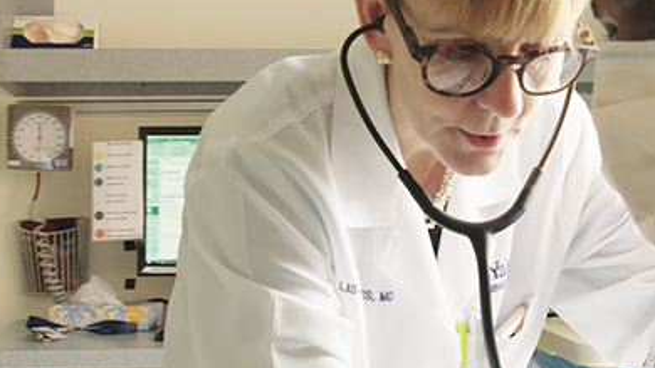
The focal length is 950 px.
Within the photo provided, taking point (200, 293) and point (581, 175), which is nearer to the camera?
point (200, 293)

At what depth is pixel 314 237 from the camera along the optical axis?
3.55ft

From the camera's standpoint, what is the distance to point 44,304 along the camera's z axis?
9.94 ft

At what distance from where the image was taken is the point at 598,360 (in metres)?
1.82

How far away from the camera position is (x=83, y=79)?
108 inches

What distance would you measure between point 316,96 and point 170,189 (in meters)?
1.81

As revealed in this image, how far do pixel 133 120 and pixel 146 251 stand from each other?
41cm

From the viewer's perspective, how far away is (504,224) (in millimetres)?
1057

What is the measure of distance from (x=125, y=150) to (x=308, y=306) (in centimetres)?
205

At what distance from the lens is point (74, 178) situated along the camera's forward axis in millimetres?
3053

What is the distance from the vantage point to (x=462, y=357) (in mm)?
1196

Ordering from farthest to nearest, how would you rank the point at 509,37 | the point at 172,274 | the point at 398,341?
the point at 172,274, the point at 398,341, the point at 509,37

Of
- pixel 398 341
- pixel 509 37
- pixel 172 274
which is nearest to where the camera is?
pixel 509 37

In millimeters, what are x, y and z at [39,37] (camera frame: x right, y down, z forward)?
(-783, -403, 2783)

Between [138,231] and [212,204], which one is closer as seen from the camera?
[212,204]

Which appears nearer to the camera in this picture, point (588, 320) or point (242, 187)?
point (242, 187)

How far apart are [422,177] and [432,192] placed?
0.08 ft

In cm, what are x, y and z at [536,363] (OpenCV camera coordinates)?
(48, 41, 212)

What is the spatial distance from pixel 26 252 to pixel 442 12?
2247 mm

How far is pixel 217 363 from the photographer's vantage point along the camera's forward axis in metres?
1.00

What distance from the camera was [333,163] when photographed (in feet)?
3.80

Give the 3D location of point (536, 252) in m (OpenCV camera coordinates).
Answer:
(0.29, 0.10, 1.29)

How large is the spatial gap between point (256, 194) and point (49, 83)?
1.88 meters
